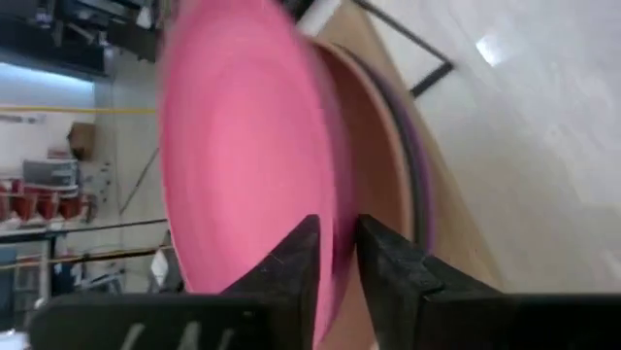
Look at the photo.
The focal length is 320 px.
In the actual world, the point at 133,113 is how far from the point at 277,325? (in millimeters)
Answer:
4323
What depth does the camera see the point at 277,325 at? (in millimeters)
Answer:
37
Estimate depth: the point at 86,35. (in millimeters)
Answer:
2992
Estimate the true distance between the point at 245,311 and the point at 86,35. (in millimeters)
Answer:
3927
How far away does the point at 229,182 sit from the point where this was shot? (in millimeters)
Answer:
210
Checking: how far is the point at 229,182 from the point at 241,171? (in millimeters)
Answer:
16
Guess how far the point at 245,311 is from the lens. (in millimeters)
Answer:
34
